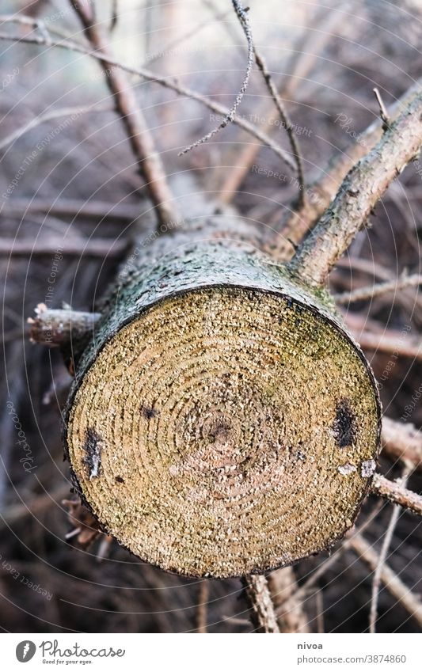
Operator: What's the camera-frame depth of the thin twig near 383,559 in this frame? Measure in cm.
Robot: 57.6
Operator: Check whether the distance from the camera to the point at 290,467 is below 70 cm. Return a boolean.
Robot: true
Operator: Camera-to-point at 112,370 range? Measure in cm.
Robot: 45.3
